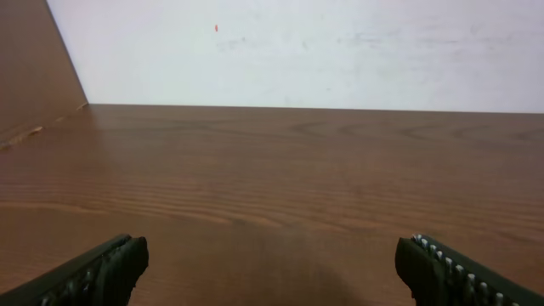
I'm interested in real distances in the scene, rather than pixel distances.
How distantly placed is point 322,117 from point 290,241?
0.327 meters

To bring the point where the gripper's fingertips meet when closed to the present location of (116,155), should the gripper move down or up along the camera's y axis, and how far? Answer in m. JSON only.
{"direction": "up", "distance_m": 0.030}

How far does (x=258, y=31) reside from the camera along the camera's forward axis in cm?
54.7

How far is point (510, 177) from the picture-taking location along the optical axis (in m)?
0.390

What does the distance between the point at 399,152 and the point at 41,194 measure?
1.784ft

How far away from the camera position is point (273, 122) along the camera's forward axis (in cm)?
55.9

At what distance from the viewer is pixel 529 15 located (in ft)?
1.580

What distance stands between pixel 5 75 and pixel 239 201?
0.511 meters

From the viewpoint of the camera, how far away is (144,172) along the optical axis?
0.426 metres

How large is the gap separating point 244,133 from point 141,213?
239mm

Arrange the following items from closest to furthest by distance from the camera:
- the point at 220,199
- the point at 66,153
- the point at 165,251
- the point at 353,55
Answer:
the point at 165,251
the point at 220,199
the point at 66,153
the point at 353,55

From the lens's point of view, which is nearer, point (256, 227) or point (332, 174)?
point (256, 227)

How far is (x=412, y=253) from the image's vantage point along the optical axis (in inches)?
3.32

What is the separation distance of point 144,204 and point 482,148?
53.5cm

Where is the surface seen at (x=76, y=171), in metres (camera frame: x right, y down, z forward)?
(-0.314, 0.029, 0.433)

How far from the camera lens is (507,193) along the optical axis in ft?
1.184

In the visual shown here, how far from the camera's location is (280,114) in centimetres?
59.4

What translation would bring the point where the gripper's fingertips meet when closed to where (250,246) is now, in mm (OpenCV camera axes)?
(-25, 68, 207)

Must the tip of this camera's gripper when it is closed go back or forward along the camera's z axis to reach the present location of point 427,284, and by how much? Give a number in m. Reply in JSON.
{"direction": "back", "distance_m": 0.017}

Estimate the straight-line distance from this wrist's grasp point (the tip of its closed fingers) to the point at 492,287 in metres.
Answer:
0.060

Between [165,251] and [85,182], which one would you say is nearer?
[165,251]

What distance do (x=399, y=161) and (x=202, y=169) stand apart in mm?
308

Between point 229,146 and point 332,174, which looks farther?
point 229,146

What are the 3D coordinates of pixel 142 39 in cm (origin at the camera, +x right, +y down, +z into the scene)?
(-28.1, -24.2, 58.4)

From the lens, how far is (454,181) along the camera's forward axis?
15.21 inches

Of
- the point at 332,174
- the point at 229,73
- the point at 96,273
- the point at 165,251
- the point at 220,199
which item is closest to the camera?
the point at 96,273

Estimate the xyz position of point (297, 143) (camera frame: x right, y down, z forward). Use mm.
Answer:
(42, -18, 489)
